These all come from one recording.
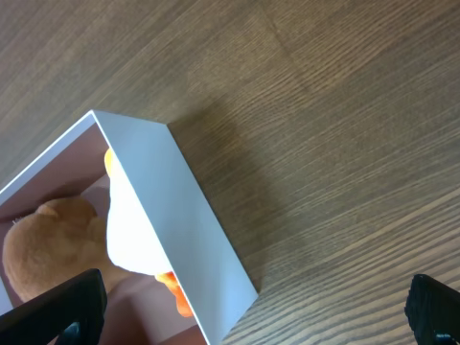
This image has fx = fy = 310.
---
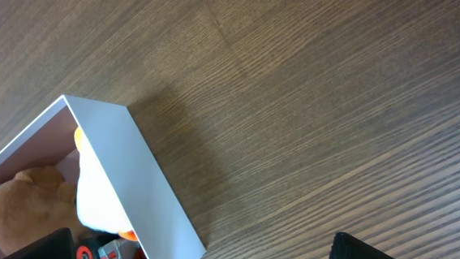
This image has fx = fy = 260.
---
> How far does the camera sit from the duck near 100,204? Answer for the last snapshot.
246 mm.
